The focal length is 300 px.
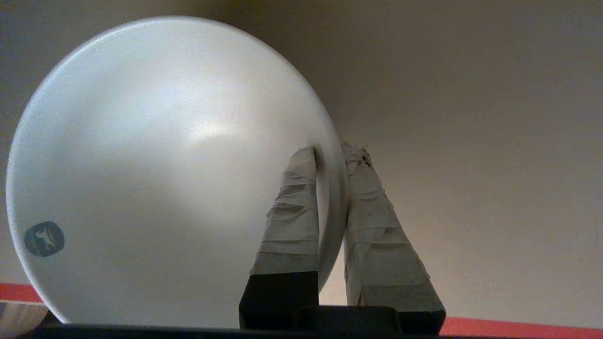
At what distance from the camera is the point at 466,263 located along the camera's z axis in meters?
0.184

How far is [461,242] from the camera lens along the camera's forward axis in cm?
18.2

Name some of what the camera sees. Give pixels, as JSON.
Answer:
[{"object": "dish", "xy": [160, 179]}]

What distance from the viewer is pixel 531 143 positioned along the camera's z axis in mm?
174
